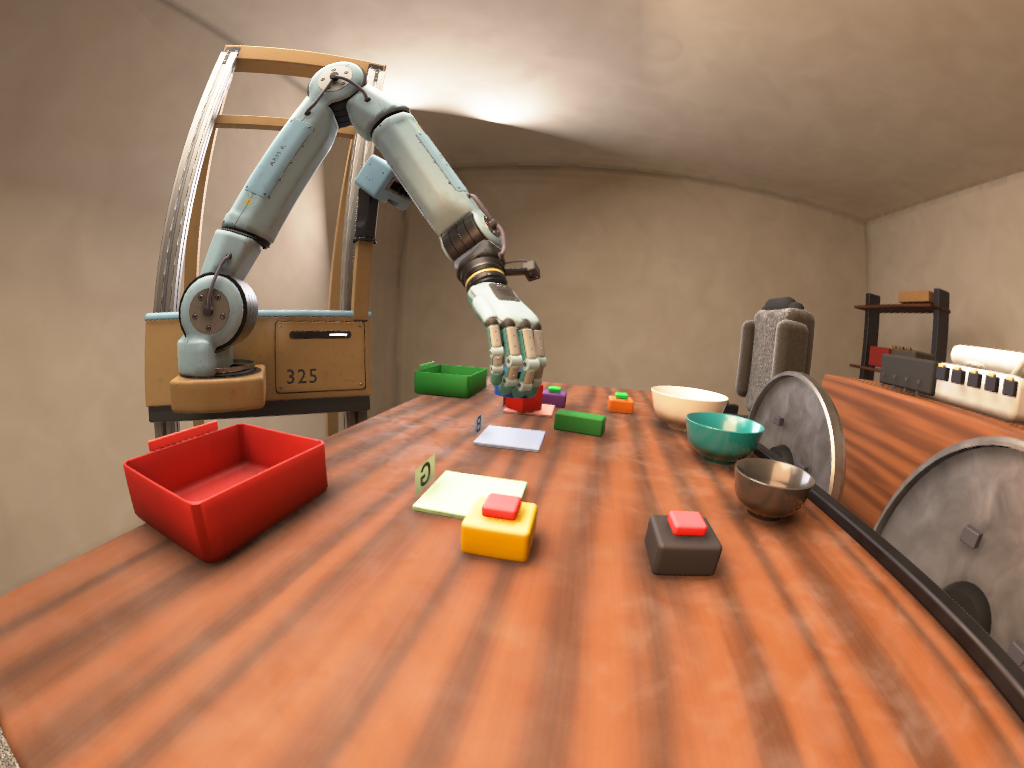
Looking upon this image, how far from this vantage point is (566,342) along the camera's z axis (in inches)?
146.59

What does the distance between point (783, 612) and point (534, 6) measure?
229.0cm

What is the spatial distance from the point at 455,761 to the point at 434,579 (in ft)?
0.44

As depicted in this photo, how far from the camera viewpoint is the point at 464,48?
5.404 ft

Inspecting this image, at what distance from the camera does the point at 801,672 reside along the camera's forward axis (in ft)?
0.42

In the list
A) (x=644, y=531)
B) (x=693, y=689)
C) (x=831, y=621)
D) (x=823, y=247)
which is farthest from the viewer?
(x=823, y=247)

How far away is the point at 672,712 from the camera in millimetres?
125

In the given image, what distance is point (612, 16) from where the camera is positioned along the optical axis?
4.167 feet

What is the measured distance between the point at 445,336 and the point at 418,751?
3.94m

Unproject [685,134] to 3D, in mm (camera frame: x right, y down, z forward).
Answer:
(1369, -1968, 2402)

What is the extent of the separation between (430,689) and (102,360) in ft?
6.46

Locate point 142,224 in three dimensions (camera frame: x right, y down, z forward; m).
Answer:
(-1.716, -0.741, 1.100)

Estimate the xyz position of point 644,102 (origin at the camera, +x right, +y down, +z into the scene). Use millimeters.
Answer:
(915, -1944, 2074)

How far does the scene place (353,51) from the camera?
1567 millimetres

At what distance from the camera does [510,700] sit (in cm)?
13.9

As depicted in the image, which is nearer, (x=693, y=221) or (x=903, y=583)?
(x=903, y=583)

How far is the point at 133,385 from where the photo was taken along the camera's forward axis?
1194 mm

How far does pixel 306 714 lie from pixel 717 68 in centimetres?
273.5

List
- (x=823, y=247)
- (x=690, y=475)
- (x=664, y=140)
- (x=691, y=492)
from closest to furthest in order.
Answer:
1. (x=691, y=492)
2. (x=690, y=475)
3. (x=664, y=140)
4. (x=823, y=247)

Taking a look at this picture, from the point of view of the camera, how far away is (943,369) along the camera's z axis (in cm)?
44.3

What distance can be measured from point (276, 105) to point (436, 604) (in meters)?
2.85

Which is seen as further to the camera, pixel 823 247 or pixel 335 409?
pixel 823 247

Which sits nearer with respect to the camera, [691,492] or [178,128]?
[691,492]
